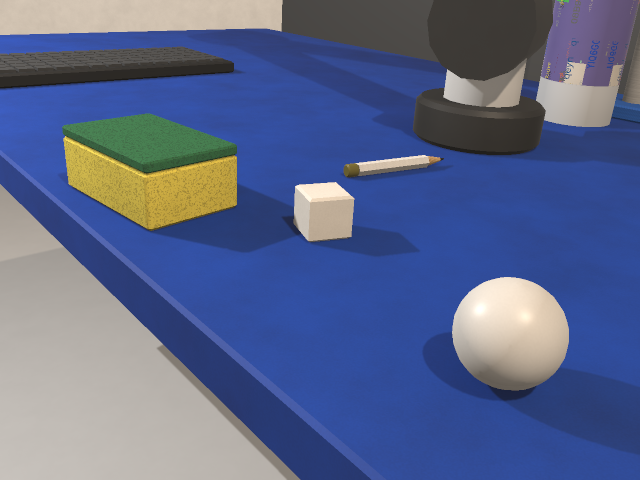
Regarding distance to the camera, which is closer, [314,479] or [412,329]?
[314,479]

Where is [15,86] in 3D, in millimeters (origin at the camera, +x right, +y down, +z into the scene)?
(-314, -159, 649)

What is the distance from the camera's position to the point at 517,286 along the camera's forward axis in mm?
215

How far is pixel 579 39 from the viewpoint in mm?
598

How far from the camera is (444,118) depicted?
51.1 cm

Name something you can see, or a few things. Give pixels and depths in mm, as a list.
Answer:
- cube (323, 211): 329 mm
- pencil (389, 165): 450 mm

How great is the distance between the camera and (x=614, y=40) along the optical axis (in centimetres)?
59.3

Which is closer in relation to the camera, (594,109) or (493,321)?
(493,321)

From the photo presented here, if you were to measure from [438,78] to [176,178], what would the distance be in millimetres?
592

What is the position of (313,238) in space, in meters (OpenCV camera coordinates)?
(-0.003, -0.001, 0.334)

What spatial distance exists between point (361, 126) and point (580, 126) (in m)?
0.226

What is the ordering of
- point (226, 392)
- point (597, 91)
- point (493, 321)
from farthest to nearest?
1. point (597, 91)
2. point (226, 392)
3. point (493, 321)

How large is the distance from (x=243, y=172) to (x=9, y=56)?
0.447 metres

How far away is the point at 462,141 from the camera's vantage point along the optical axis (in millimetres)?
509

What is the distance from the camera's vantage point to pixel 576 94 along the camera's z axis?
2.018 feet

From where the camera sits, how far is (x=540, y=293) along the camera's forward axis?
0.214 m

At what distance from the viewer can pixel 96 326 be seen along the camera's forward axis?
1.674 meters

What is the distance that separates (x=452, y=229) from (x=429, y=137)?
184 millimetres
